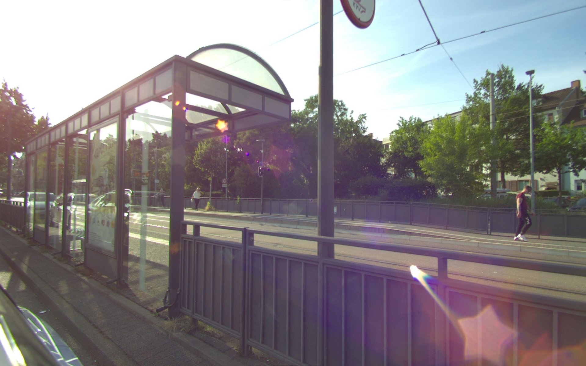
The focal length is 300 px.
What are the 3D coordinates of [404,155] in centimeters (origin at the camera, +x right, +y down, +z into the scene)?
(1173, -264, 3068)

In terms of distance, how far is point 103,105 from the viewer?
4.42 meters

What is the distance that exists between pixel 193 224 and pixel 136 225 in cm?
273

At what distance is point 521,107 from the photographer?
34125mm

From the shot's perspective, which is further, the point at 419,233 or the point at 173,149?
the point at 419,233

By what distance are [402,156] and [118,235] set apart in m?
27.3

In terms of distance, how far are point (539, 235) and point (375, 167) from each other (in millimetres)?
21148

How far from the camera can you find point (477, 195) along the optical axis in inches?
826

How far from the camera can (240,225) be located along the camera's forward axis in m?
15.1

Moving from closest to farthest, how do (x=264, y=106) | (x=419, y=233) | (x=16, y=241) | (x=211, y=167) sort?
(x=264, y=106) < (x=16, y=241) < (x=419, y=233) < (x=211, y=167)

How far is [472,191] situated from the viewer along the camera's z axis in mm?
22079

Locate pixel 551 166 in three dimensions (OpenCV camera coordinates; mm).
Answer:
(19197, -1092, 22192)

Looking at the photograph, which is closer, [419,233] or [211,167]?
[419,233]

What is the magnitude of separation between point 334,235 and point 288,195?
21.2 metres

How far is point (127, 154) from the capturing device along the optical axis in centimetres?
404

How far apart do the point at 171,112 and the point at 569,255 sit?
9709mm

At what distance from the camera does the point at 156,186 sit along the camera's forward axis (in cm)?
4897

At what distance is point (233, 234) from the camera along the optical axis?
453 inches

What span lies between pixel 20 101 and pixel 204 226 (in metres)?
10.2

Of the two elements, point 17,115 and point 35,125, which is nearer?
point 17,115

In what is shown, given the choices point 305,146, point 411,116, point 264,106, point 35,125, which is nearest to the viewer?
point 264,106

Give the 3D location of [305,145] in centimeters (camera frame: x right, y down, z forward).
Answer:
(172, -348, 2987)

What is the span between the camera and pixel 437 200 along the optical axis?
2237cm
